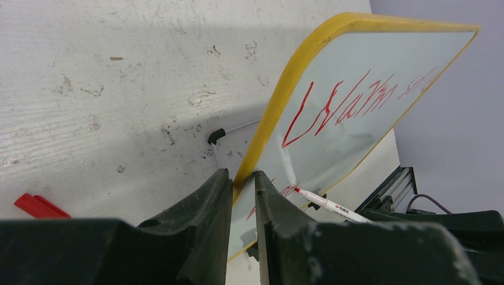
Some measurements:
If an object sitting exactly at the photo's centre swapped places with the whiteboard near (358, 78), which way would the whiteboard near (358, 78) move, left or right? left
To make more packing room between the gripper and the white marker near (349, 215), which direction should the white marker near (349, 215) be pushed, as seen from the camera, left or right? right
